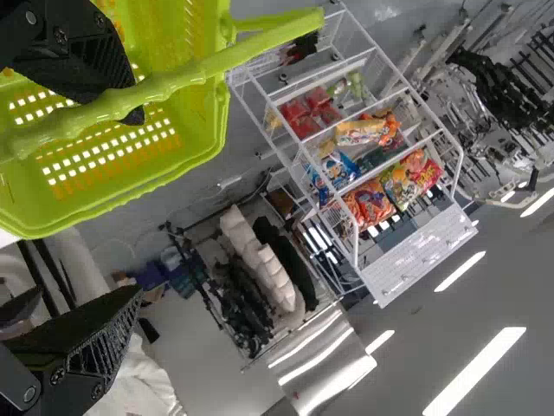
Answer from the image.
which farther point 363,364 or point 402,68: Point 363,364
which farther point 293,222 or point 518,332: Point 293,222
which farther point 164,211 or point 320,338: Point 320,338
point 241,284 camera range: 10.8 feet
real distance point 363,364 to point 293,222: 5.9 feet
